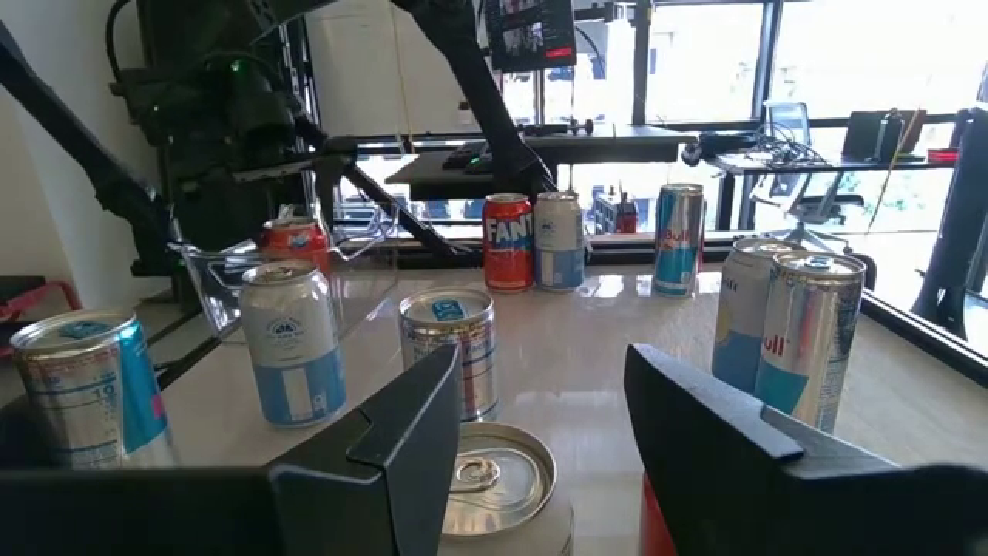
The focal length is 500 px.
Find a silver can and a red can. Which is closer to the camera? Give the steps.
Silver can: pixel (448, 314), depth ≈ 26.8 cm
Red can: pixel (510, 263), depth ≈ 64.5 cm
Compare the depths: 26.8 < 64.5
Closer to the camera: silver can
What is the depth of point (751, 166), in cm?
232.8
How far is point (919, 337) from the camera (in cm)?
49.1
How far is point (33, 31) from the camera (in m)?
2.380
